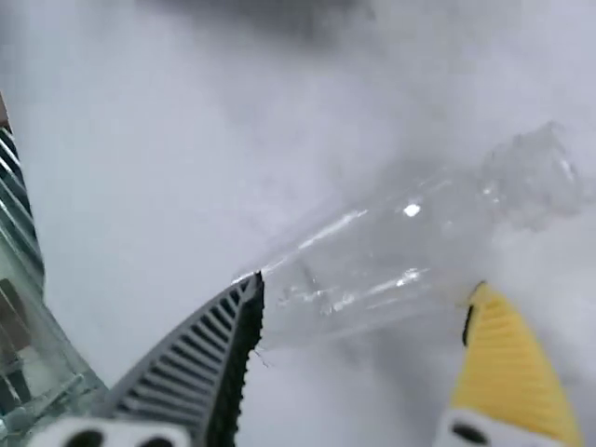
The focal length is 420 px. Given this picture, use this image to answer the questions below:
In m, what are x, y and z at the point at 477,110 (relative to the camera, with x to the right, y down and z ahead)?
(0.051, -0.032, 0.120)

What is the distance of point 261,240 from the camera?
214 millimetres

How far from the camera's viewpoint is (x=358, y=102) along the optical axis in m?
0.145

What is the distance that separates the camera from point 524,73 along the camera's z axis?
0.359ft

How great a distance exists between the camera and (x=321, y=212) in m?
0.178

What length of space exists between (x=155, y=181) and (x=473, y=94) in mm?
203

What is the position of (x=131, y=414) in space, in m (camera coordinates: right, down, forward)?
(-0.033, 0.037, 0.082)

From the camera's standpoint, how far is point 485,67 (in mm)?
115

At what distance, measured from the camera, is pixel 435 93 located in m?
0.126

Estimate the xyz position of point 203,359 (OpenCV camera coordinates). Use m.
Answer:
(-0.022, 0.031, 0.096)

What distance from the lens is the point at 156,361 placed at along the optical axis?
0.305 ft

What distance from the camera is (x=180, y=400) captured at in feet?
0.281

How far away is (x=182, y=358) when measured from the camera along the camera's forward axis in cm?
9.5

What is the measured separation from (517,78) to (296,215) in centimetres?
10.3
